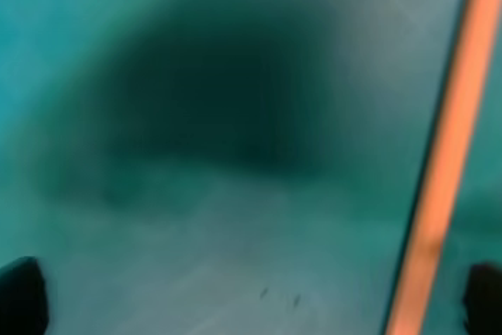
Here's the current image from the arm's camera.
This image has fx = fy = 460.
Prompt: To point the jaws dead-on at the wooden stick at (477, 33), how much should they move horizontally and vertically in the gripper frame? [cm] Digits only. Count right and up as positive.
Response: (5.1, 4.5)

Prompt: how far ahead of the gripper tips is the wooden stick at (477, 33) along its axis
[cm] Digits only.
Response: 3.2

